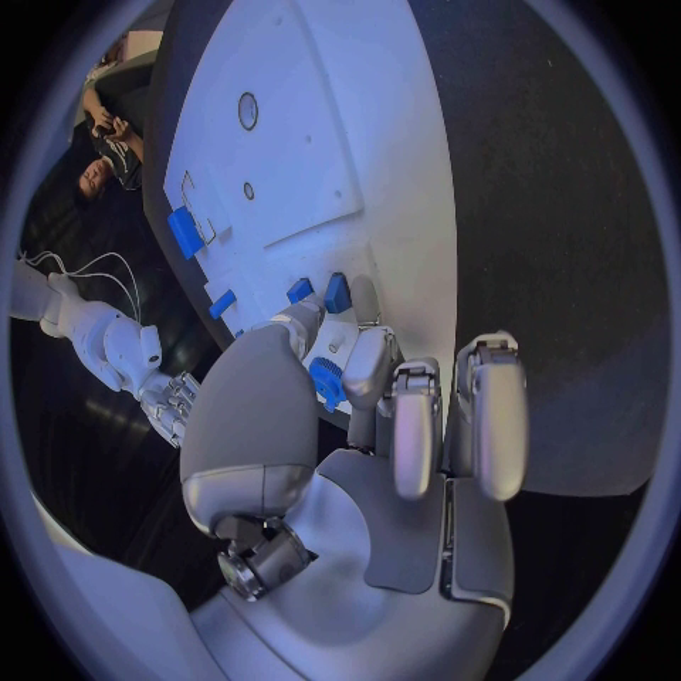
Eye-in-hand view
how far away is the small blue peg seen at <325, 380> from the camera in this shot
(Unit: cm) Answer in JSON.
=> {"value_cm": 21.5}
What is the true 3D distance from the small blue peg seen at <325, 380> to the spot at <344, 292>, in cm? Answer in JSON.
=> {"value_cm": 10.9}
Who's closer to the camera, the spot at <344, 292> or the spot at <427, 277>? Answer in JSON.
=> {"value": "spot at <427, 277>"}
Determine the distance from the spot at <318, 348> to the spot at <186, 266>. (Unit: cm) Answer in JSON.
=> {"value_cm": 39.9}
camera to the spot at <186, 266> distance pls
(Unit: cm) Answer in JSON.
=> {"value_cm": 35.4}
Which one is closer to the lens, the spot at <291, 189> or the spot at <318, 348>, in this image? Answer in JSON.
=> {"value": "spot at <291, 189>"}
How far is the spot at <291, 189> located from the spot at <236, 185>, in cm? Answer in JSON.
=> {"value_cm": 6.5}
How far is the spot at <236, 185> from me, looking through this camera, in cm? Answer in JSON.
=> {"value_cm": 12.7}
